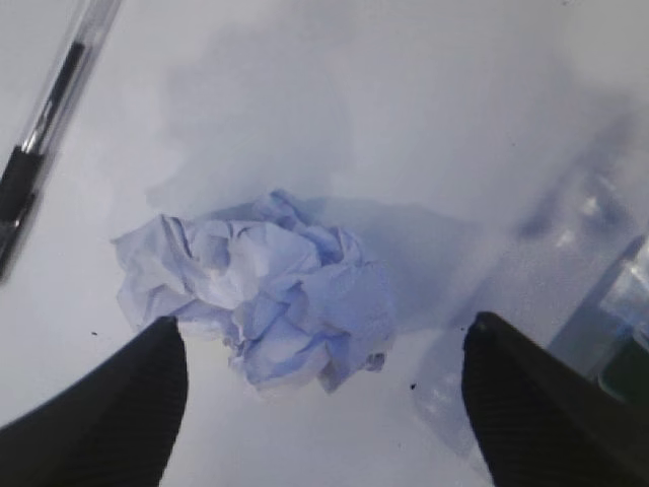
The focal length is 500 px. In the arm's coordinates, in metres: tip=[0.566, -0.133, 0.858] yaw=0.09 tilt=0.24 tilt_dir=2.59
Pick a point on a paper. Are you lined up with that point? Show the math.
Paper: pixel (259, 294)
Where the gripper would land: (325, 317)
Offset right in the image ≈ -0.019 m
Offset up in the image ≈ 0.003 m
Image right, in the arm's axes = (cos(yaw), sin(yaw)) = (cos(0.09), sin(0.09)) = (0.996, 0.090)
Image up, in the arm's axes = (-sin(yaw), cos(yaw)) = (-0.090, 0.996)
Move = offset right × image right + offset up × image up = -0.019 × (0.996, 0.090) + 0.003 × (-0.090, 0.996) = (-0.019, 0.001) m
Target = tip + move = (0.566, -0.133) + (-0.019, 0.001) = (0.547, -0.132) m
Length of the move = √((-0.019)² + 0.001²) = 0.019 m
Lined up (within 0.02 m)? 0.019 < 0.02, so yes
